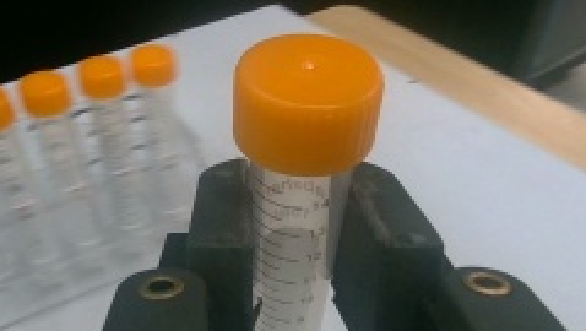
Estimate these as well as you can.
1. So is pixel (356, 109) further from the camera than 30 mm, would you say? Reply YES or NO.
YES
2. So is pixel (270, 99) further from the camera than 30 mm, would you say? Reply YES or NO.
YES
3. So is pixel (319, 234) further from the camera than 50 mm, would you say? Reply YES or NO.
YES
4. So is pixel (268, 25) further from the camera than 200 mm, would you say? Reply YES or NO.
YES
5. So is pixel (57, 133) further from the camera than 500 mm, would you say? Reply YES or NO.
NO
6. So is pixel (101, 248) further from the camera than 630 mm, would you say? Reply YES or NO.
NO
